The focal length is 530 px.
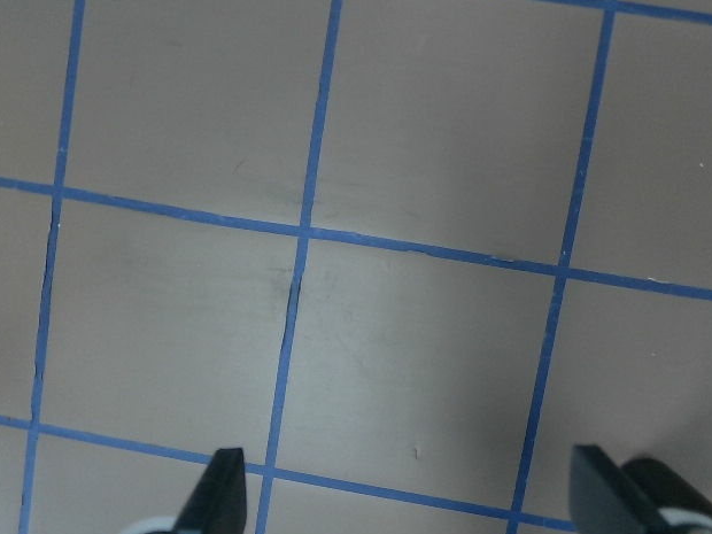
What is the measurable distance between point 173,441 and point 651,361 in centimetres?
46.3

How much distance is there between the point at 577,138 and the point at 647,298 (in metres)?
0.158

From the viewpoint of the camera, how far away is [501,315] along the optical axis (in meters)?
0.491

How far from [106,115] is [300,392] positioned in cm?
32.0

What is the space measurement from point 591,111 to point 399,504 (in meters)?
0.408

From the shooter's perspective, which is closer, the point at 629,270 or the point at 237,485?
the point at 237,485

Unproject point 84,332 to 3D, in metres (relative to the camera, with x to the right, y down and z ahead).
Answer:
(-0.267, 0.064, 0.526)

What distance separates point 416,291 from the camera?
49.5 centimetres

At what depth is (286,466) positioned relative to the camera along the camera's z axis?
1.716 ft

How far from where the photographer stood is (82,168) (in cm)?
50.9

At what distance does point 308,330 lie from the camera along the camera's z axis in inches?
19.96

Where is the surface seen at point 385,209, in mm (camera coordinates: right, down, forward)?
(27, -53, 490)

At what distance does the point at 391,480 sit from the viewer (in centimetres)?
51.6

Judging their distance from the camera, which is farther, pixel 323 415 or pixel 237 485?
pixel 323 415

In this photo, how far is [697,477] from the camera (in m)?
0.492

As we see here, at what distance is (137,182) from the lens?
50.6 centimetres

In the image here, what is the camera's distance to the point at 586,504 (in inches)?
5.30

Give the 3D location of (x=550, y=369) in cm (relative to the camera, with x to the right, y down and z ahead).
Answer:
(18.1, 9.5, 49.2)

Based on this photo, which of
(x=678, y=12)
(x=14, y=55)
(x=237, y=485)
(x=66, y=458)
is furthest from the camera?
(x=66, y=458)

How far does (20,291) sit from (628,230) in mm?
581

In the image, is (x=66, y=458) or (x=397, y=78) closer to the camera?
(x=397, y=78)

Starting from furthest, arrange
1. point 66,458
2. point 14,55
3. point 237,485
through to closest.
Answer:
point 66,458 → point 14,55 → point 237,485

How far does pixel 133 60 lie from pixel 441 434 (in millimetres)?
455
